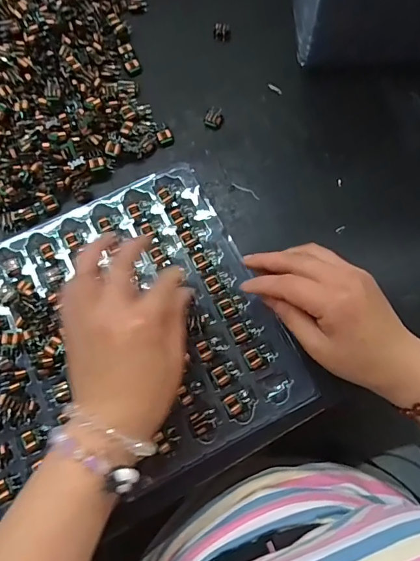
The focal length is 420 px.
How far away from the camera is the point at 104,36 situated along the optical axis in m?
0.45

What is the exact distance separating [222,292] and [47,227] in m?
0.17

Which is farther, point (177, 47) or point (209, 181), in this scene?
point (177, 47)

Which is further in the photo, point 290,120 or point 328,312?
point 290,120

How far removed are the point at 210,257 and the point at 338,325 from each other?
0.14 metres

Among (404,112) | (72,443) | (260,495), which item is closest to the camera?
(72,443)

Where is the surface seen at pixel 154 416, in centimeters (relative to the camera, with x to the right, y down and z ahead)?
(-3.5, 8.6, 26.8)

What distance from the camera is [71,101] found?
40.7cm

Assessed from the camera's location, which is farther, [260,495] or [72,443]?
[260,495]

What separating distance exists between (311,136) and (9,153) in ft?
0.95

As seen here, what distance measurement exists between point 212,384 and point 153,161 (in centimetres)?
22.2

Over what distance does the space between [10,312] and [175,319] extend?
15.8cm

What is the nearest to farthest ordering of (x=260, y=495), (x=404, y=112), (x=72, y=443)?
(x=72, y=443)
(x=260, y=495)
(x=404, y=112)

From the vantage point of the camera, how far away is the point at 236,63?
0.45 m

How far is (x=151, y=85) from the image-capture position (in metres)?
0.44

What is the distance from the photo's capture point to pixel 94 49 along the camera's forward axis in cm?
43.1

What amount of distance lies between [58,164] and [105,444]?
264 mm

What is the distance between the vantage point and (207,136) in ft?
1.38

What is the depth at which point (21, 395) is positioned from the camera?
337mm

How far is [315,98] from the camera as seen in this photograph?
1.391ft

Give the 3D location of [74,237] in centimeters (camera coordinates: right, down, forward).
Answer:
(-12.2, -3.8, 38.2)

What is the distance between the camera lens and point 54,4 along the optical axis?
42.1 centimetres

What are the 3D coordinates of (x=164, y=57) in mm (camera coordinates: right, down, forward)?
(-48, -238, 452)
